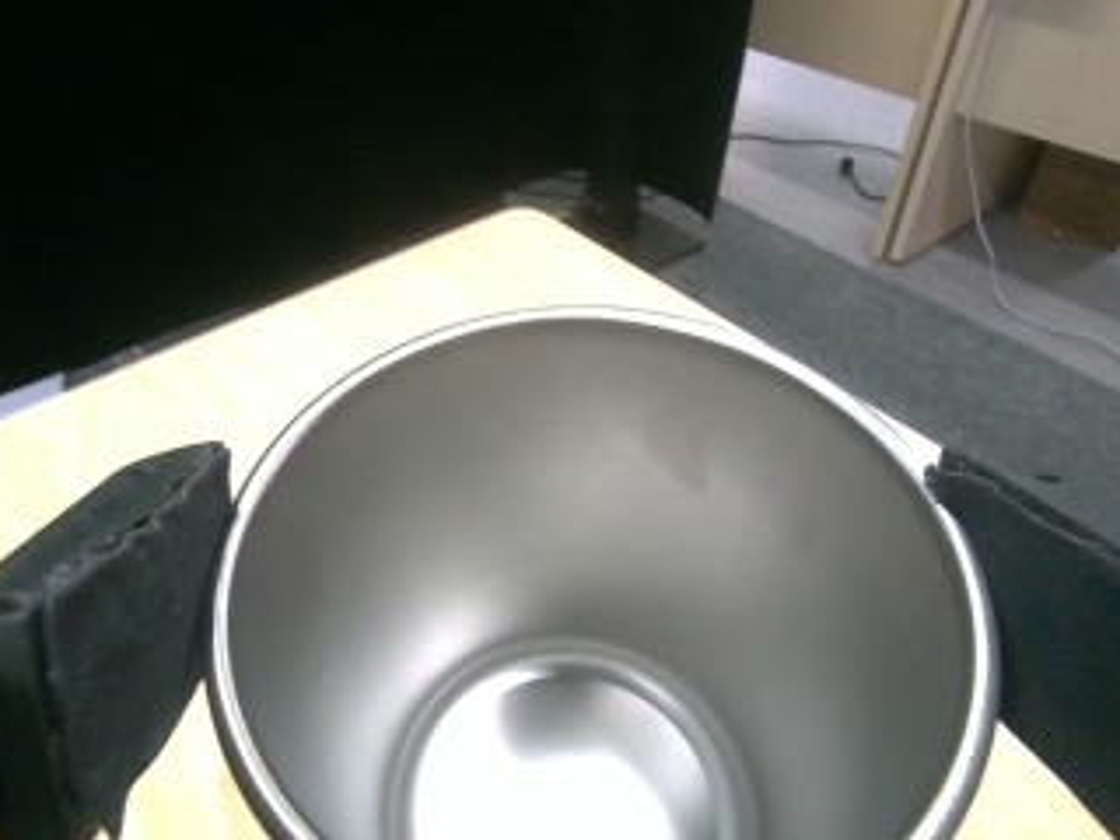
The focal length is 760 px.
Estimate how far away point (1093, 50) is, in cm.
118.6
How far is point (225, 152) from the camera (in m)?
1.00
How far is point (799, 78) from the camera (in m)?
2.37
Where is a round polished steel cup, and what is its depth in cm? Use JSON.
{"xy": [603, 603], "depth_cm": 12.0}
